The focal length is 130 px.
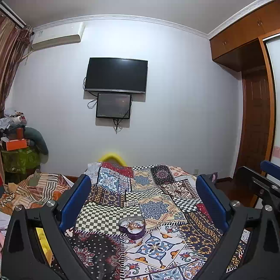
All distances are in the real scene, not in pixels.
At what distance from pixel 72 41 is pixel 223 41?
2166 millimetres

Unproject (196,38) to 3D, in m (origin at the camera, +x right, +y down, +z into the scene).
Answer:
(0.907, -1.635, 1.525)

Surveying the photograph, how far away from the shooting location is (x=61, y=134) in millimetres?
1475

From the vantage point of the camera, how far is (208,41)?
1.555 metres

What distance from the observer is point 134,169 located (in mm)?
1073

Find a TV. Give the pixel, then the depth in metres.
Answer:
[116,74], 1.409 metres

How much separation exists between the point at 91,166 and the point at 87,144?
0.756m

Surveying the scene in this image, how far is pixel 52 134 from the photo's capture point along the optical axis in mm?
1452

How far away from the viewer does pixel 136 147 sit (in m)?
1.651

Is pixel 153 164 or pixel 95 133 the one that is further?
pixel 153 164

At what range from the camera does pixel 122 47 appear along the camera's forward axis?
1.420 meters

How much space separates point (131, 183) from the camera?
0.826 meters

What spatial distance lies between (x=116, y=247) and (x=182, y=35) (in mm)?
2387

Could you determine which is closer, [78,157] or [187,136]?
[78,157]

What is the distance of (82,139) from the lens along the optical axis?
1.530 meters

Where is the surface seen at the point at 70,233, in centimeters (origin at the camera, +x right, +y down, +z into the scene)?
(-25.4, 33.9, 34.5)

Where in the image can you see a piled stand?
(18, 151)

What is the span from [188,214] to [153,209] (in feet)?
0.514

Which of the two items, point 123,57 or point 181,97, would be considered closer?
point 123,57

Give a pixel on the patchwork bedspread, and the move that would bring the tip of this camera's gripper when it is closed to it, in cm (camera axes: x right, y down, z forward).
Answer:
[154, 194], offset (7.0, 25.4, 52.9)

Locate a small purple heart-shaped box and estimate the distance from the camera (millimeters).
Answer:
(131,227), 394 millimeters
